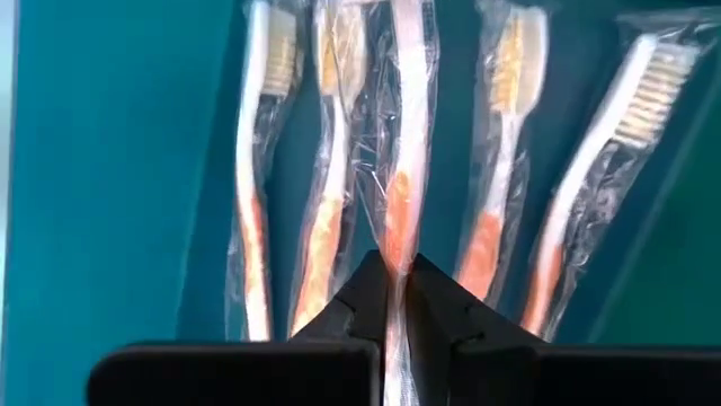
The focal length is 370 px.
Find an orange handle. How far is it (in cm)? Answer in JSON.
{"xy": [479, 265], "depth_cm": 13.2}
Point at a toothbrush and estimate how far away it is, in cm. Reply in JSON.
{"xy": [634, 112], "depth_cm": 11.8}
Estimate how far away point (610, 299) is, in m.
0.132
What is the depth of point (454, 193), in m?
0.136
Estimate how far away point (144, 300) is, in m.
0.171
